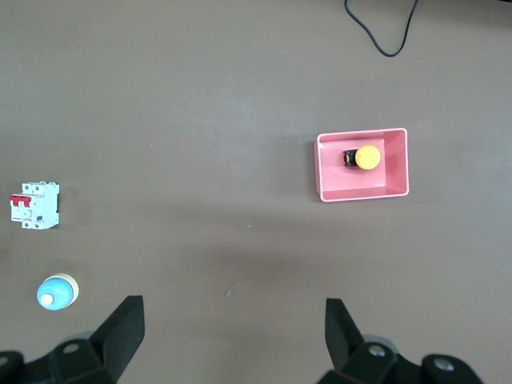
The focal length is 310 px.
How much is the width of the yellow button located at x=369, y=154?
The yellow button located at x=369, y=154 is approximately 3.9 cm in width.

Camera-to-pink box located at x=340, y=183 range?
From the lens, the pink box located at x=340, y=183 is about 56.4 cm away.

